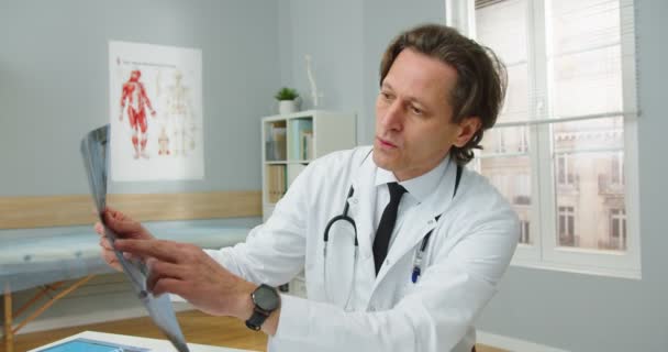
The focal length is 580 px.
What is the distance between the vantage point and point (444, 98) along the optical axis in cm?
132

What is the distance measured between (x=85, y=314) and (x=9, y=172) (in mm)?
1103

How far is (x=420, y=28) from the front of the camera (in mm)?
1404

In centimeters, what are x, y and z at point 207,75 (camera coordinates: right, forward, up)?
(-102, 469, 81)

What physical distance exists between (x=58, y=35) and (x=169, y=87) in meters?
0.84

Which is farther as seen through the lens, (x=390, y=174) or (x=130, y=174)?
(x=130, y=174)

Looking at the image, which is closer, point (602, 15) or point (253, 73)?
point (602, 15)

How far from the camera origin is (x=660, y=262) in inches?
107

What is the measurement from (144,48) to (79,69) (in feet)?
1.62

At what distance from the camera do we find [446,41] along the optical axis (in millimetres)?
1334

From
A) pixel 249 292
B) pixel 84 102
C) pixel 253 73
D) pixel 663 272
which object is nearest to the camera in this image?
pixel 249 292

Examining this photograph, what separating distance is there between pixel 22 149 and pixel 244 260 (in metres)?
3.11

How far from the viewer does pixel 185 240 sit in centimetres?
375

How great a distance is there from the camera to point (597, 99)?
10.2ft

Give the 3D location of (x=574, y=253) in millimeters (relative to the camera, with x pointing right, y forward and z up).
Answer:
(1339, 3244, -432)

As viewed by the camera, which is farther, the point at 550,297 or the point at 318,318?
the point at 550,297

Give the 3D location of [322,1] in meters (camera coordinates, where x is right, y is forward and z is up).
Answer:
(-0.09, 4.73, 1.42)

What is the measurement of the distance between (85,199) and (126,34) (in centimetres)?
125

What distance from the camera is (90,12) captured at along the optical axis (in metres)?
4.20

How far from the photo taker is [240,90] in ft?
16.0

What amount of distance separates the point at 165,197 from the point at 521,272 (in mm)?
2655

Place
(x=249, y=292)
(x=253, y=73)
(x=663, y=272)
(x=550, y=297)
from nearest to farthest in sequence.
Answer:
(x=249, y=292)
(x=663, y=272)
(x=550, y=297)
(x=253, y=73)

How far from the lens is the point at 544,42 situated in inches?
133
